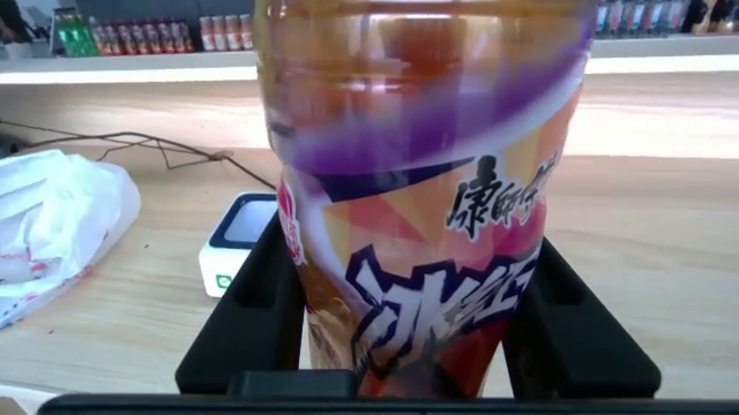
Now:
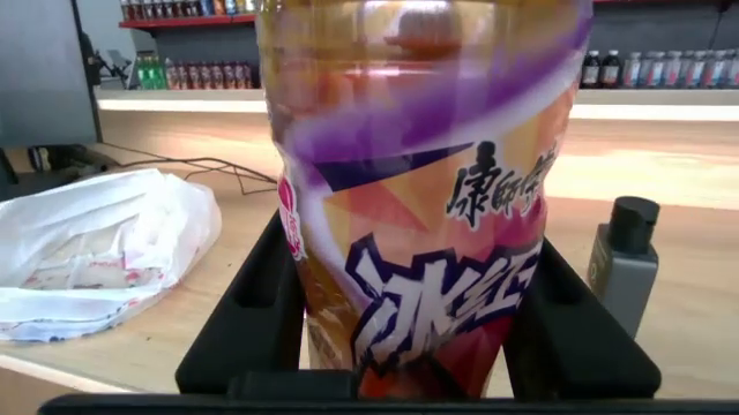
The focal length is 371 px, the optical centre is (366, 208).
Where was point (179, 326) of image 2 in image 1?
[87, 316]
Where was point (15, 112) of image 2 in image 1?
out of view
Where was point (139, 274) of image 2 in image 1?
[46, 265]
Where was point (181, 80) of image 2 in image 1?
[111, 41]
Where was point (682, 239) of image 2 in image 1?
[589, 190]
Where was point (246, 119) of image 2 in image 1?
[165, 88]
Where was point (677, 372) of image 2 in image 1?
hidden
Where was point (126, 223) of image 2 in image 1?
[32, 210]
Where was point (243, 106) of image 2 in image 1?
[153, 77]
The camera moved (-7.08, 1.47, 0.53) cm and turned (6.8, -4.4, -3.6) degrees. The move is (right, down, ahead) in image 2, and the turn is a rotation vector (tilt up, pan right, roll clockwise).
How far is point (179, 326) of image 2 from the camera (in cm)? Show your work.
Match in image 1: (87, 316)
Lens distortion: small
Without the rotation = (87, 316) rotated by (-6.8, 4.4, 3.6) degrees = (112, 341)
Parallax in x = 112 - 179 = -67 px
Pixels from centre = 112 - 366 = -254 px
Depth = (focal length * move right - pixels from centre * move ahead) / parallax = (371 * (-7.08) - (-254) * 0.53) / (-67) = (-2626.68 - (-134.62)) / (-67) = -2492.06 / (-67) = 37.2 cm
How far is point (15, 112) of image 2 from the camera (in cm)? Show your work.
Match in image 1: out of view, so can't triangulate
Depth: about 59.8 cm
